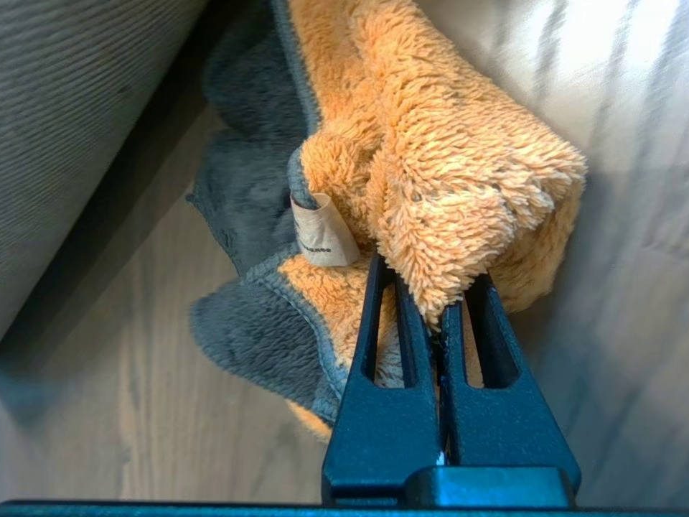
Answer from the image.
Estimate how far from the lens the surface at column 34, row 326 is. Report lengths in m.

0.358

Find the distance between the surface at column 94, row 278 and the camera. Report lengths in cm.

27.9

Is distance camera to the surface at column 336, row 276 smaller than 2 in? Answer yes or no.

no

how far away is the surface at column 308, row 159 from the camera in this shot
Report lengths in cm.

13.1

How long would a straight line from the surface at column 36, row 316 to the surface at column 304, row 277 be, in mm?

295

